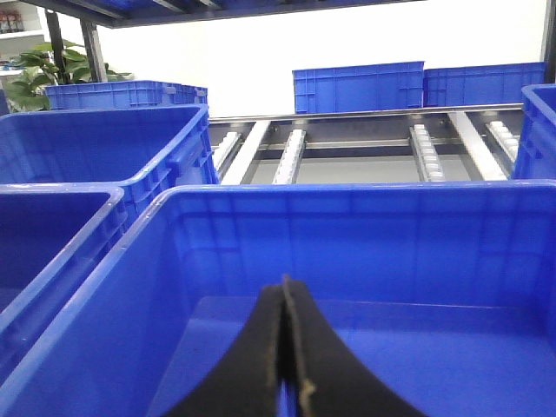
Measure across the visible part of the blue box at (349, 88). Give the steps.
True span ≈ 42.4 cm
Edge pixels: (294, 92), (422, 84)
Span in the image = √((422 − 294)² + (92 − 84)²) = 128 px
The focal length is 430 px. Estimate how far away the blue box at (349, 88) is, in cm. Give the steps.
Depth = focal length × true span / span in the image = 430 × 42.4 / 128 = 142.4 cm
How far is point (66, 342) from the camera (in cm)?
31.3
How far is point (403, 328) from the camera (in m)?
0.485
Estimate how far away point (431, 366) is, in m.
0.440
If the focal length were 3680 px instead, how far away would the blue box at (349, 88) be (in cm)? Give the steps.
Depth = focal length × true span / span in the image = 3680 × 42.4 / 128 = 1219.0 cm
